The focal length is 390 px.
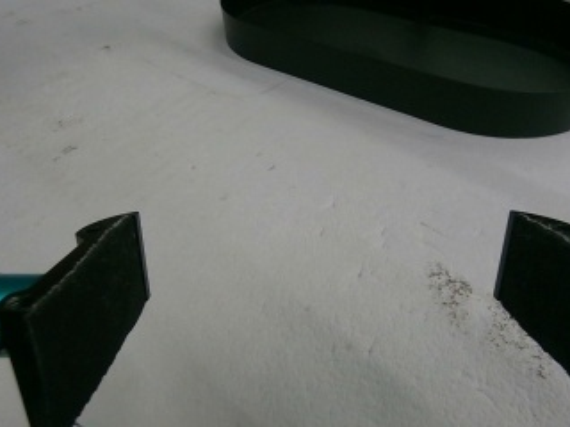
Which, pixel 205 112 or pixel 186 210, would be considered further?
pixel 205 112

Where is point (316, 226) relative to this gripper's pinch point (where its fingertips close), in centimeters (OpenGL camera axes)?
(0.8, 0.0, -7.1)

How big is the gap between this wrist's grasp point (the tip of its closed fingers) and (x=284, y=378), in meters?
0.057

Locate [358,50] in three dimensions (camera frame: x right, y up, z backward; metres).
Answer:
(0.058, 0.129, -0.305)

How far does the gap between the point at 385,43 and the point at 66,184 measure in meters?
0.255

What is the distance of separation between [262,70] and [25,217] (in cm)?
18.7

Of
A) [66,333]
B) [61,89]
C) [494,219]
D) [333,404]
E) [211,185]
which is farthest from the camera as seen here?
[61,89]

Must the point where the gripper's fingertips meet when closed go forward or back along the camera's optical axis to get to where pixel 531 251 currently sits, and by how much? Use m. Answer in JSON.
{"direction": "back", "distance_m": 0.031}

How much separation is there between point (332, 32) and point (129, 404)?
0.310 meters

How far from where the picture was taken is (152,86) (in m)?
0.281

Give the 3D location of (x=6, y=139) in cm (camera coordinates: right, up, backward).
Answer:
(-17.9, 4.7, -24.3)

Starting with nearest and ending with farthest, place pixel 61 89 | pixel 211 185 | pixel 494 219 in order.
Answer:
pixel 494 219 < pixel 211 185 < pixel 61 89

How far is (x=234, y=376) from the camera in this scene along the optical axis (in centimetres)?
13.7

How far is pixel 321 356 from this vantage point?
0.462 feet

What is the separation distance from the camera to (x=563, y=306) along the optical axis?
0.245ft

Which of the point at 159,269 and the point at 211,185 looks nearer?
the point at 159,269

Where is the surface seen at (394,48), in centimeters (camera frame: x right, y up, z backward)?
(8.6, 13.0, -30.4)

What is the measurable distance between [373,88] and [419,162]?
0.065 meters

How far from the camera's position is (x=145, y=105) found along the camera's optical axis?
264 mm

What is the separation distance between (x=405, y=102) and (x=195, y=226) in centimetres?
14.9

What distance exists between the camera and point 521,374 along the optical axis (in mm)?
134

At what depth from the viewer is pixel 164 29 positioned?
35.3 centimetres

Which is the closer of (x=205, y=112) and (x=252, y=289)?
(x=252, y=289)

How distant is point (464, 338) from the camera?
5.65 inches

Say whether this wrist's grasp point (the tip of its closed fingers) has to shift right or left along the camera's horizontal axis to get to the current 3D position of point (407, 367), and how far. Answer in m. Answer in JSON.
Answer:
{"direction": "right", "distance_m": 0.036}

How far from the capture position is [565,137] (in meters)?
0.222

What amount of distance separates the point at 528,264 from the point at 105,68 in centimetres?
32.1
